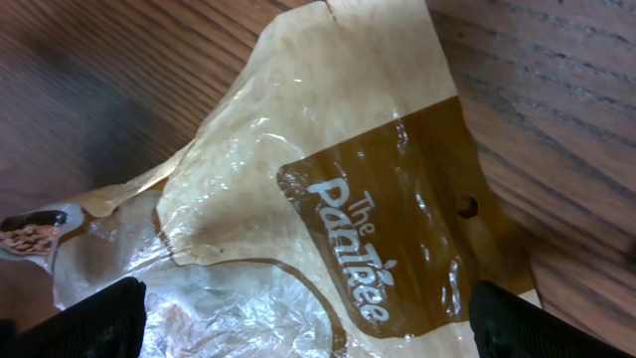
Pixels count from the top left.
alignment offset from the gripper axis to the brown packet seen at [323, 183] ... 0cm to the right / 3cm up
